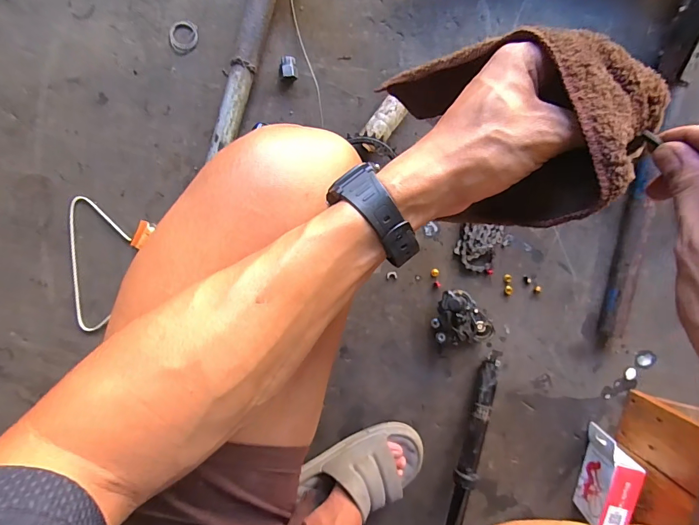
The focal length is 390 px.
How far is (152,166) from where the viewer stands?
0.589 metres

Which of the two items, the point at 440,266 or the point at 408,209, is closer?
the point at 408,209

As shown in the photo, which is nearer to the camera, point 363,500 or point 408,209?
point 408,209

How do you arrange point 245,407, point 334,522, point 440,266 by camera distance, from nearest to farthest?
point 245,407, point 334,522, point 440,266

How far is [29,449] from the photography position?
0.173 meters

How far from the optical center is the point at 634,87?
0.222 meters

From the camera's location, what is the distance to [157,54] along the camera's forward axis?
57.5cm

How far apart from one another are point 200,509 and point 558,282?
630mm

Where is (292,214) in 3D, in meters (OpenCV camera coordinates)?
(-0.039, -0.033, 0.266)

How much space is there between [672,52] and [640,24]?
7.1 cm

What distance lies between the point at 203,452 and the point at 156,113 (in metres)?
0.542

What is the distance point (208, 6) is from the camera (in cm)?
57.6

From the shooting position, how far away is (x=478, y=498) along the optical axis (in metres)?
0.710

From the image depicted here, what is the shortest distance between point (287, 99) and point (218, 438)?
1.714ft

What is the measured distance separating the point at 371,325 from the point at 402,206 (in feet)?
1.473

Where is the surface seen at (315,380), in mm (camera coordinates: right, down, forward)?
(-30, 102, 335)

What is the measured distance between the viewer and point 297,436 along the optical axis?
34.3cm

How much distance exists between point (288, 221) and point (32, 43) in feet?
1.933

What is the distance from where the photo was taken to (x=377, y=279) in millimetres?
642

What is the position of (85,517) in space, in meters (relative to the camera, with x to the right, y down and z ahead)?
(-0.111, 0.107, 0.162)

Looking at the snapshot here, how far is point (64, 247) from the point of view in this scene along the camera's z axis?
1.934ft

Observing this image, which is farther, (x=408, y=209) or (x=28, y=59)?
(x=28, y=59)

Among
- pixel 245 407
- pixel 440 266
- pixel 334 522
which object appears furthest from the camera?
pixel 440 266
